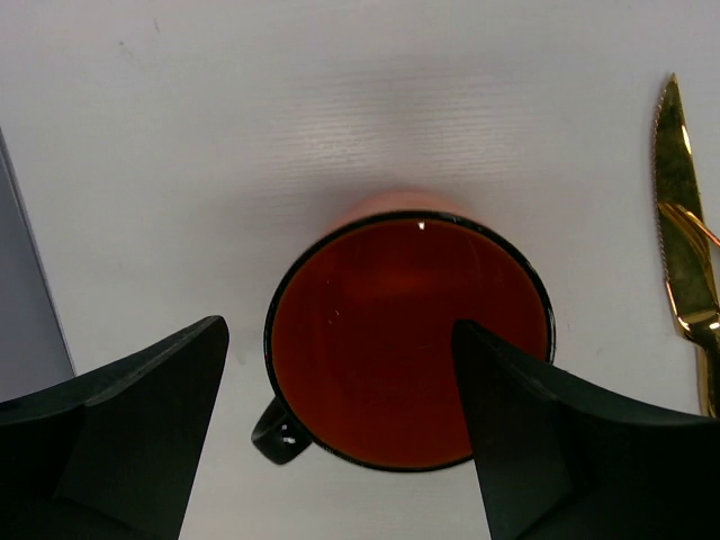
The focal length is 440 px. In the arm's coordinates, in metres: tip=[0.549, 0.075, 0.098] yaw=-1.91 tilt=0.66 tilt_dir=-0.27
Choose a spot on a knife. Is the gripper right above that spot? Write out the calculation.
Knife: at (683, 231)
Going straight down, the gripper lands at: (352, 279)
Error right in the image ≈ 0.148 m
Error up in the image ≈ 0.027 m
Image right, in the arm's axes = (cos(yaw), sin(yaw)) = (cos(-1.91), sin(-1.91)) = (-0.333, -0.943)
Image up, in the arm's axes = (-sin(yaw), cos(yaw)) = (0.943, -0.333)
Move = error right × image right + error up × image up = 0.148 × (-0.333, -0.943) + 0.027 × (0.943, -0.333) = (-0.024, -0.149) m
Goal = tip + move = (0.549, 0.075) + (-0.024, -0.149) = (0.525, -0.074) m
Length of the move = √((-0.024)² + (-0.149)²) = 0.151 m
Lined up (within 0.02 m)? 0.151 ≥ 0.02, so no
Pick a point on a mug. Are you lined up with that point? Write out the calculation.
Mug: at (376, 263)
Going straight down, the gripper lands at: (352, 279)
Error right in the image ≈ 0.011 m
Error up in the image ≈ 0.011 m
Image right, in the arm's axes = (cos(yaw), sin(yaw)) = (cos(-1.91), sin(-1.91)) = (-0.333, -0.943)
Image up, in the arm's axes = (-sin(yaw), cos(yaw)) = (0.943, -0.333)
Move = error right × image right + error up × image up = 0.011 × (-0.333, -0.943) + 0.011 × (0.943, -0.333) = (0.007, -0.014) m
Goal = tip + move = (0.549, 0.075) + (0.007, -0.014) = (0.556, 0.061) m
Length of the move = √(0.007² + (-0.014)²) = 0.016 m
Lined up (within 0.02 m)? 0.016 < 0.02, so yes
